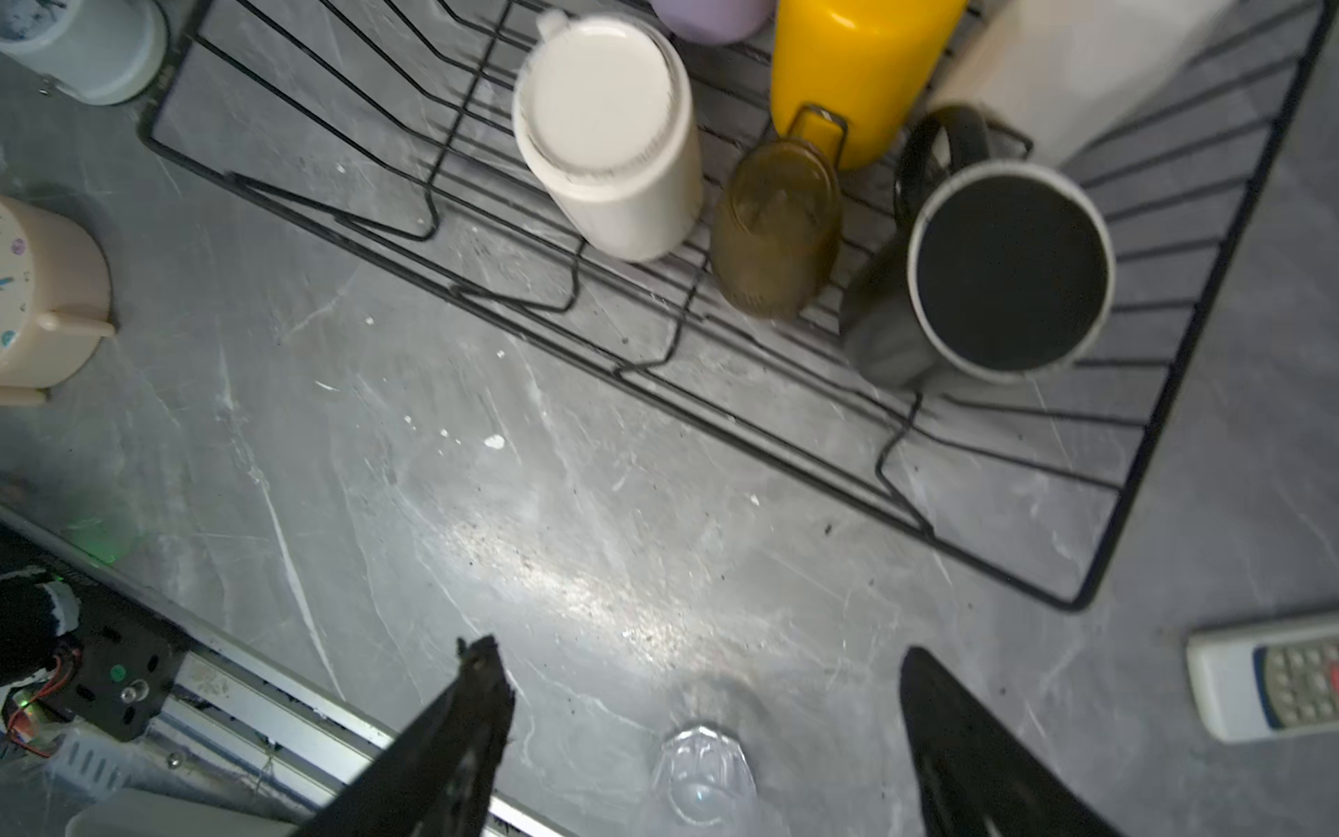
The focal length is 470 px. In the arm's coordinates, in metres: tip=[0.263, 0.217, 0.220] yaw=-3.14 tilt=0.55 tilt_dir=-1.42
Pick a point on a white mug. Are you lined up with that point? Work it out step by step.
White mug: at (602, 102)
Spot straight below the gripper: (725, 511)
Offset right in the picture ≈ -0.050 m
Offset up in the picture ≈ 0.182 m
Picture right, in the arm's axes = (cos(yaw), sin(yaw)) = (cos(-3.14), sin(-3.14)) = (-1.000, -0.002)
Picture up, in the arm's axes = (-sin(yaw), cos(yaw)) = (0.002, -1.000)
Move = offset right × picture right + offset up × picture up = -0.050 × (-1.000, -0.002) + 0.182 × (0.002, -1.000) = (0.050, -0.182) m
Goal = tip + move = (0.263, 0.217) + (0.050, -0.182) = (0.313, 0.035) m
Distance to move = √(0.050² + (-0.182)²) = 0.189 m
Lined up (within 0.02 m)? 0.189 ≥ 0.02, so no
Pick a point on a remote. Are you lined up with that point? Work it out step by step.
Remote: at (1229, 655)
Spot straight below the gripper: (725, 511)
Offset right in the picture ≈ 0.289 m
Offset up in the picture ≈ -0.074 m
Picture right, in the arm's axes = (cos(yaw), sin(yaw)) = (cos(-3.14), sin(-3.14)) = (-1.000, -0.002)
Picture up, in the arm's axes = (-sin(yaw), cos(yaw)) = (0.002, -1.000)
Move = offset right × picture right + offset up × picture up = 0.289 × (-1.000, -0.002) + (-0.074) × (0.002, -1.000) = (-0.289, 0.073) m
Goal = tip + move = (0.263, 0.217) + (-0.289, 0.073) = (-0.026, 0.290) m
Distance to move = √((-0.289)² + 0.073²) = 0.298 m
Lined up (within 0.02 m)? 0.298 ≥ 0.02, so no
